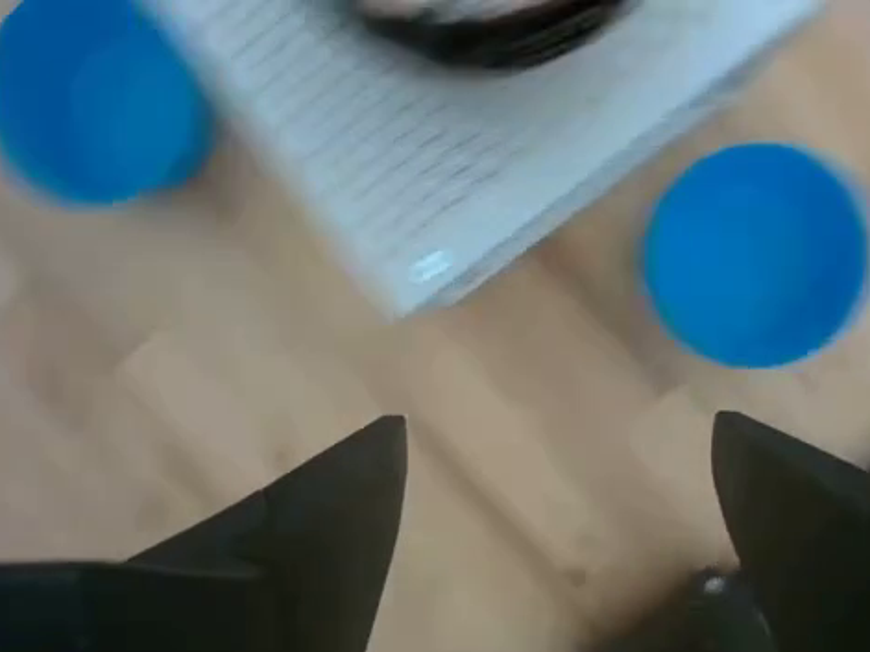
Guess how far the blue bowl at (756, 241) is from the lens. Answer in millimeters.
350 mm.
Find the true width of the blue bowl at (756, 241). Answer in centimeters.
12.1 cm.
